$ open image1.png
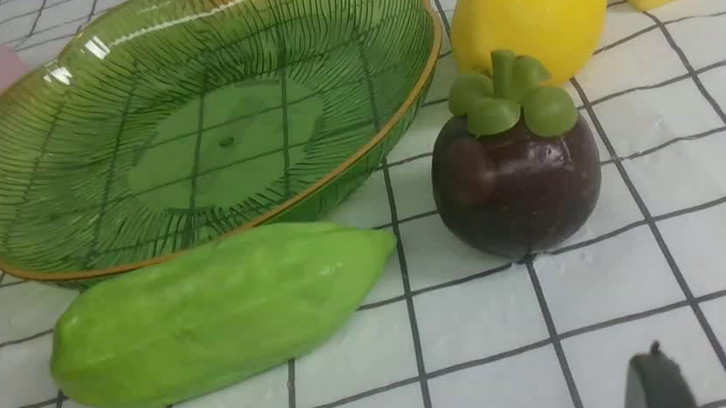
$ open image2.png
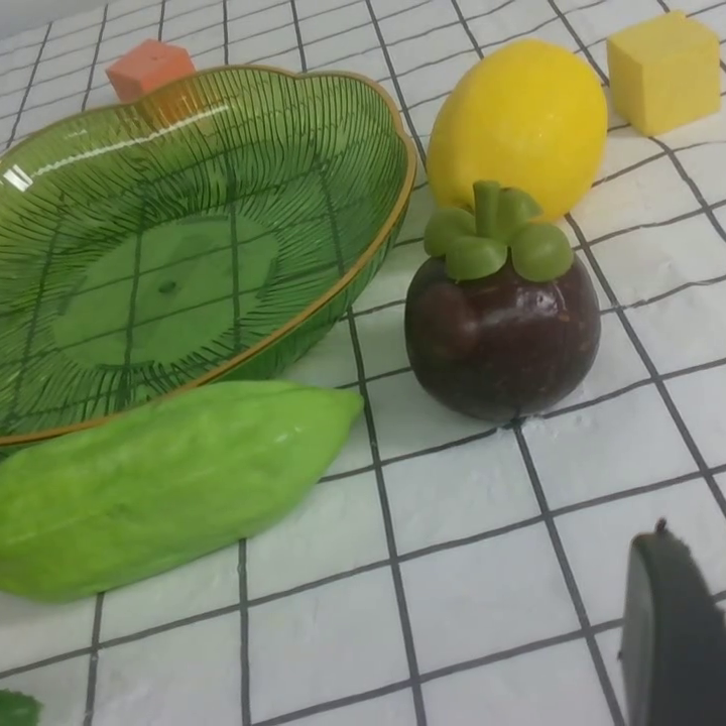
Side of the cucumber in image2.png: left.
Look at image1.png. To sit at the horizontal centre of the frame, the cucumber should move right.
